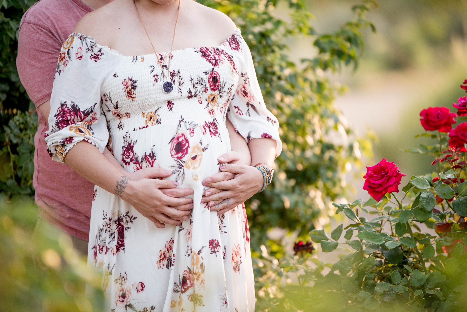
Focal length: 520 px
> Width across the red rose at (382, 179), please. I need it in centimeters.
8.9 centimeters.
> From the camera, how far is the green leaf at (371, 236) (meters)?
1.163 meters.
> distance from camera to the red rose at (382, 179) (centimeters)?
117.7 centimeters.
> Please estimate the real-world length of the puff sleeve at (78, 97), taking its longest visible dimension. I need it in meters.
0.284 meters.
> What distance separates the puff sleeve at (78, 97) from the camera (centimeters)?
116.3 centimeters.
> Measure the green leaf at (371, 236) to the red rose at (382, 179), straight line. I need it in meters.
0.132 meters.
